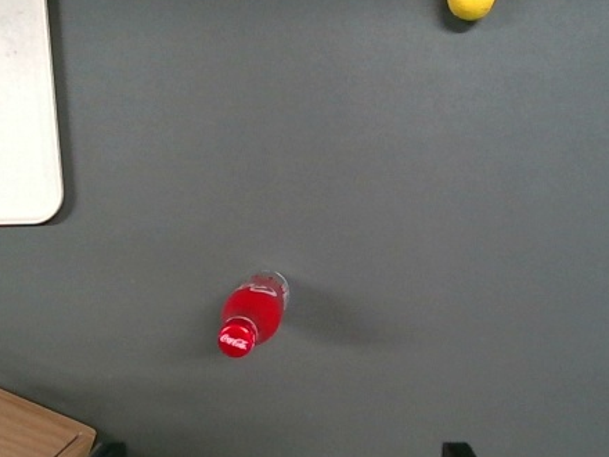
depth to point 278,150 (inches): 22.7
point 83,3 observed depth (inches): 22.6
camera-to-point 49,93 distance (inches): 22.9
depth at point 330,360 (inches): 23.3
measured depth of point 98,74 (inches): 22.8
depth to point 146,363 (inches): 23.7
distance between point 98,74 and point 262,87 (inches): 6.9
